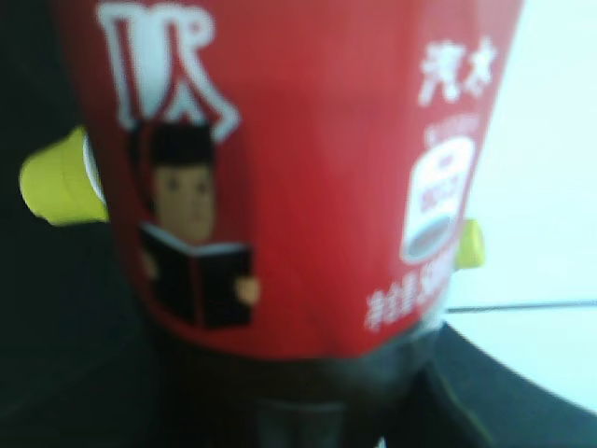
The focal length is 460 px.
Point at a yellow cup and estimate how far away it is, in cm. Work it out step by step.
Position in the image: (59, 191)
Endpoints: (48, 147), (70, 223)
Size in the image = √((70 − 48)² + (223 − 147)²) = 79 px
Real size ≈ 4.3 cm
Distance from the camera = focal length × real size ÷ size in the image = 460 × 4.3 ÷ 79 = 25.0 cm
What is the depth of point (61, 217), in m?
0.251
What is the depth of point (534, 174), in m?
0.368
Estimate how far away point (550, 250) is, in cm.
36.4
